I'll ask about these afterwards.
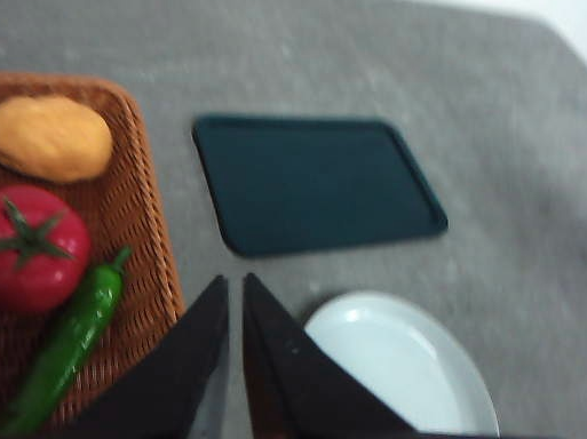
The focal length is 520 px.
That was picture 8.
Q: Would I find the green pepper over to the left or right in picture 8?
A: Left
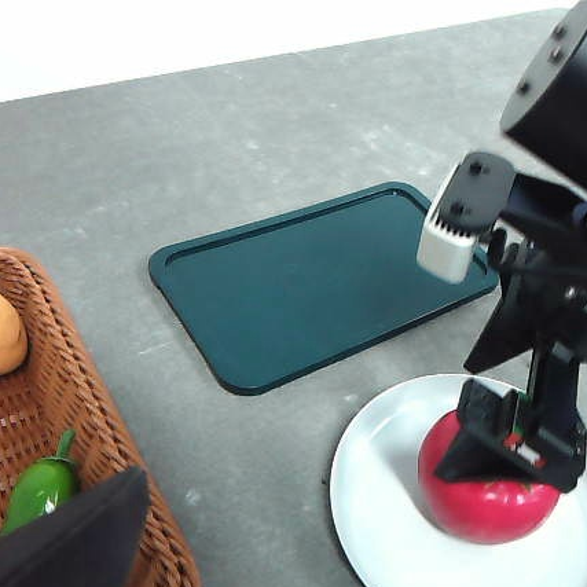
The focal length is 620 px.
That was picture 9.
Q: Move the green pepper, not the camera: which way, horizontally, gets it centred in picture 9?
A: Right
